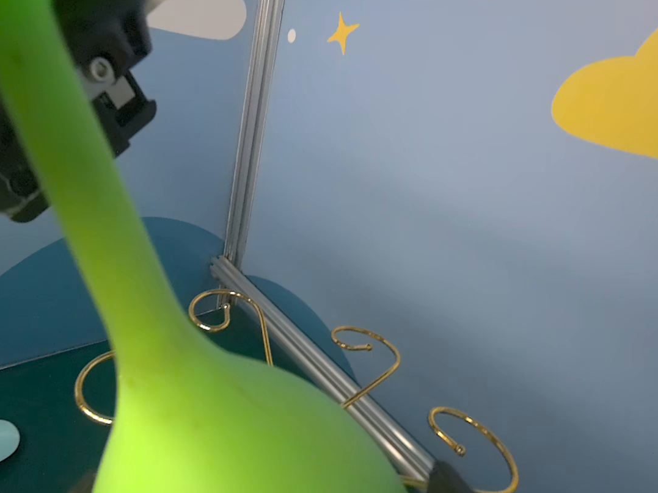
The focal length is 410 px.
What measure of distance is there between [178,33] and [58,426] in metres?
0.594

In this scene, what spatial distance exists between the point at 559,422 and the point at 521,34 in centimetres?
38.7

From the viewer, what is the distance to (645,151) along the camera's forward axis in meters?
0.415

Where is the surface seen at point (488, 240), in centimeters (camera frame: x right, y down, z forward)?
(17.8, -0.6, 51.8)

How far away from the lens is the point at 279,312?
78.0 centimetres

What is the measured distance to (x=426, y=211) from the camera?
0.569m

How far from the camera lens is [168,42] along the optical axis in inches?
24.88

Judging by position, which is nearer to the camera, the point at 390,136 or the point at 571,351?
the point at 571,351

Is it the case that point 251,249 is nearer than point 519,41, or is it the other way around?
point 519,41

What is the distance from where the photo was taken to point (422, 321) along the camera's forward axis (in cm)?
59.5

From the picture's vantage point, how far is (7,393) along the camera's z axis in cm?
54.8

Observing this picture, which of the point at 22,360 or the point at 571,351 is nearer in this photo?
the point at 571,351

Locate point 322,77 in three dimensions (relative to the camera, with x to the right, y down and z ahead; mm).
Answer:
(-17, -251, 666)

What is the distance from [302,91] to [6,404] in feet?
2.145

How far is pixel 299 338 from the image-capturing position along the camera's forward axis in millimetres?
723

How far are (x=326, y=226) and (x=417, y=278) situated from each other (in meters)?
0.180

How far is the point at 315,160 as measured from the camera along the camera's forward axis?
0.698m

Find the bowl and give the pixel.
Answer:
(237, 489)
